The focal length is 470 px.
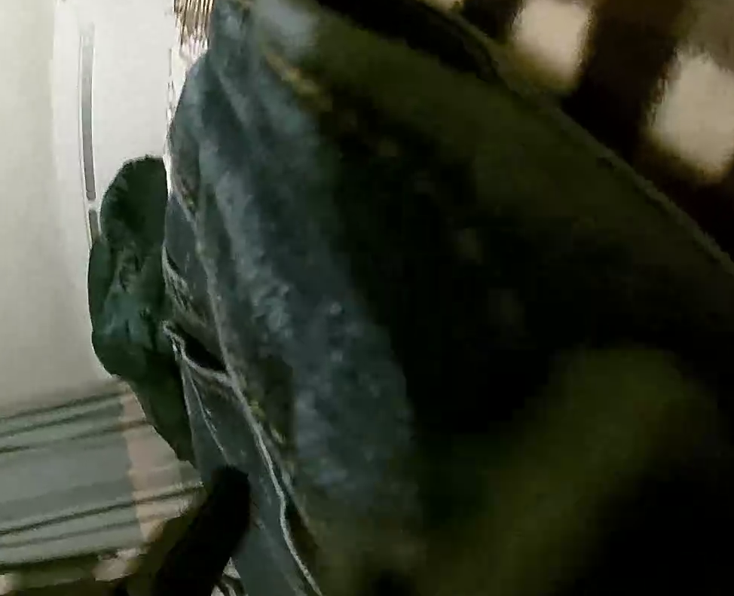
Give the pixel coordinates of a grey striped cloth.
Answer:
(13, 479)

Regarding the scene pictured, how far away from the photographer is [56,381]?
226.2cm

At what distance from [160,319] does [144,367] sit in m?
0.217

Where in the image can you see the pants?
(308, 281)

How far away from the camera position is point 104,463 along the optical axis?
205.9 centimetres

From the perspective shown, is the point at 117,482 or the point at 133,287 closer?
the point at 133,287

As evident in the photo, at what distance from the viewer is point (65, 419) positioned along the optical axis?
2.219m

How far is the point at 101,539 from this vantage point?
1668 millimetres

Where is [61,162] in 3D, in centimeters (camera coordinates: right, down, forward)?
(-137.2, -62.6, 168.5)

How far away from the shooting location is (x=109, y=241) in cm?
171.8

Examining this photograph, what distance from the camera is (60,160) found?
5.507 ft

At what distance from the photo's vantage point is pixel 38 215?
1.765 meters

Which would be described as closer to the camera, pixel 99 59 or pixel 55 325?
pixel 99 59

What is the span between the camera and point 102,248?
1739mm

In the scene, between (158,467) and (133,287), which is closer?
(133,287)

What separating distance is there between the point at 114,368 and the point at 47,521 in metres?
1.023

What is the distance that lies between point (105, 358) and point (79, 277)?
0.738m

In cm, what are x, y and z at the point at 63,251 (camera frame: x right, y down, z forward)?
(-148.1, -25.9, 190.8)

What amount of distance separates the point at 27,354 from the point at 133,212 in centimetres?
122.0
